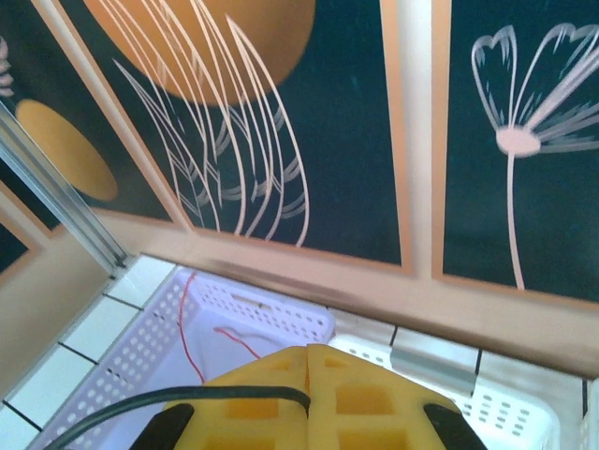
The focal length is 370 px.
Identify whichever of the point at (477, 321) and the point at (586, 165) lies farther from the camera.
the point at (477, 321)
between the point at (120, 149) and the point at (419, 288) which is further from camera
the point at (120, 149)
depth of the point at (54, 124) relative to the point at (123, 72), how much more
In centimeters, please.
13.3cm
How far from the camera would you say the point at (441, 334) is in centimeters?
46.2cm
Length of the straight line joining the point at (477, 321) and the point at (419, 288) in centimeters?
7.4cm
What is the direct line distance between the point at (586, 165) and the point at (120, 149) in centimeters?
49.5cm
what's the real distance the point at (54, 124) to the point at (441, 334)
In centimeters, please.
59.1cm
